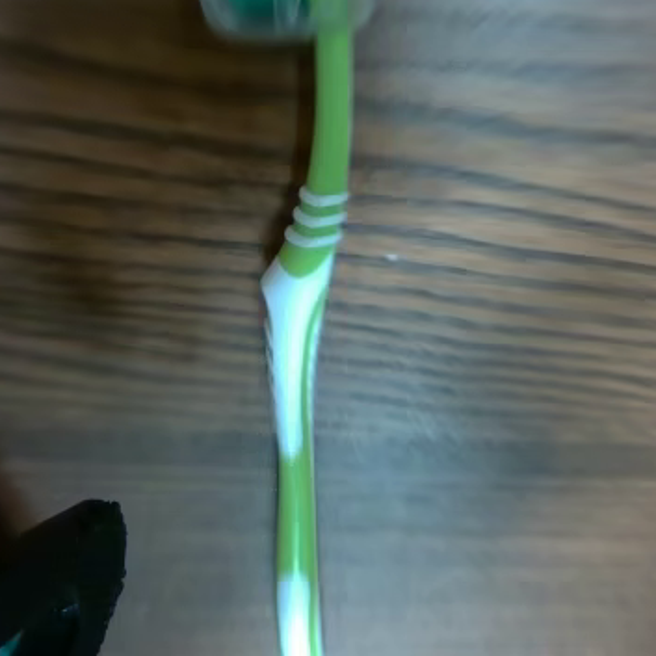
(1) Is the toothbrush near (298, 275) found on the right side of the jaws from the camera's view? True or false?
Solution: false
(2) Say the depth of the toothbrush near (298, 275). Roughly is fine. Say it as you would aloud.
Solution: one hundred eleven millimetres
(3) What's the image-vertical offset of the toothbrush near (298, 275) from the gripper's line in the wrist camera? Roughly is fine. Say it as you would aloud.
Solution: thirty-one millimetres up
